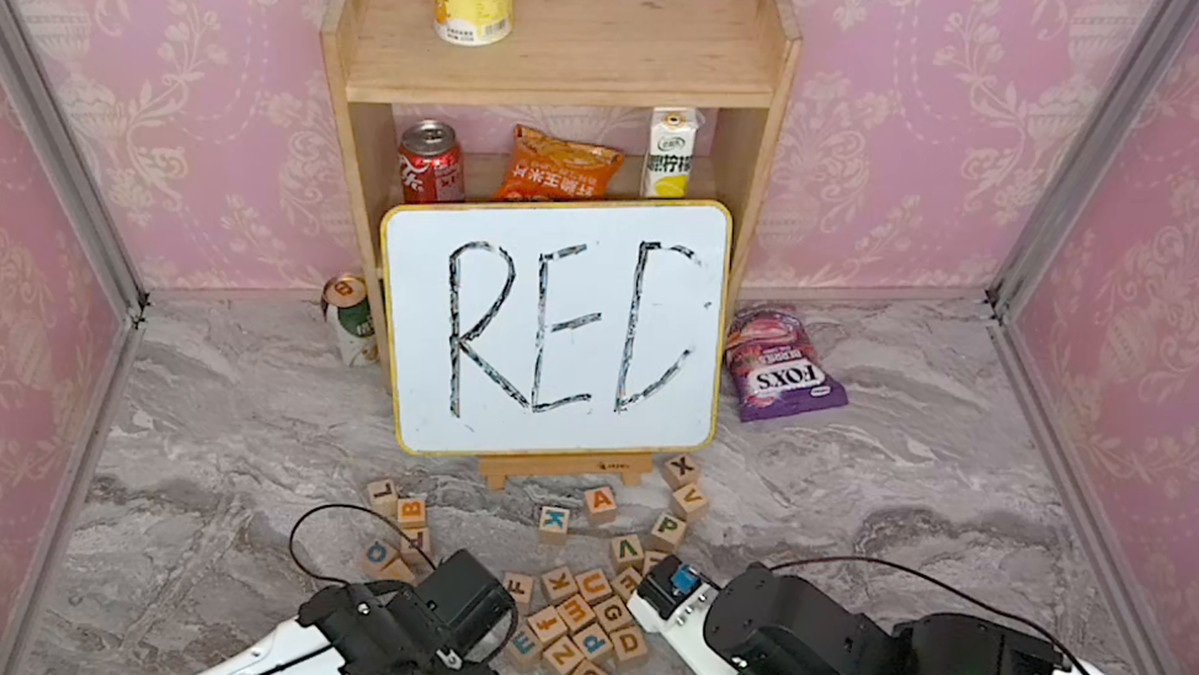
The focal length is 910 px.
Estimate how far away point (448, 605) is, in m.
0.644
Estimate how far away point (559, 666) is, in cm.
87.9
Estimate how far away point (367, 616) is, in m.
0.593
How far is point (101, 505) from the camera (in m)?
1.033
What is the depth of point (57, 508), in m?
1.086
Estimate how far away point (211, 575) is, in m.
0.976
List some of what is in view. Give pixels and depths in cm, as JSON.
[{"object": "yellow framed whiteboard", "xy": [602, 344], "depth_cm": 95.5}, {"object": "red A letter block", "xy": [597, 504], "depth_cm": 99.4}, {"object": "wooden whiteboard stand", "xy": [633, 468], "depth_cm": 100.9}]
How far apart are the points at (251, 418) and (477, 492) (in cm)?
29.3
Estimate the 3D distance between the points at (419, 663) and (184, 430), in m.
0.621
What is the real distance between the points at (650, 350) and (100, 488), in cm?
64.2
